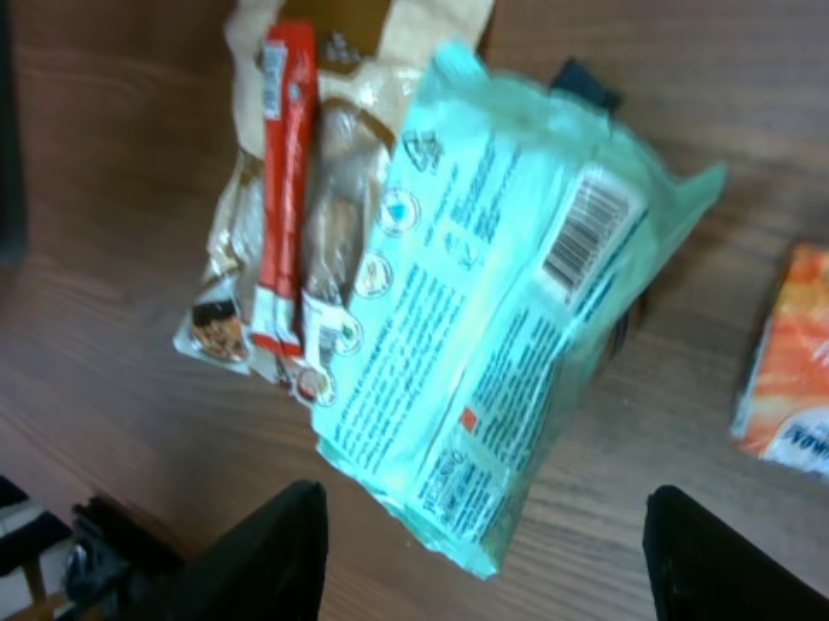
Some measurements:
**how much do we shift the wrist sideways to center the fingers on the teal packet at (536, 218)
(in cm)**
Right by 1.0 cm.

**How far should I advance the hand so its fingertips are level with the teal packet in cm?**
5.1 cm.

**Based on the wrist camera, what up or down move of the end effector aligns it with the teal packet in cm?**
Up by 3.7 cm.

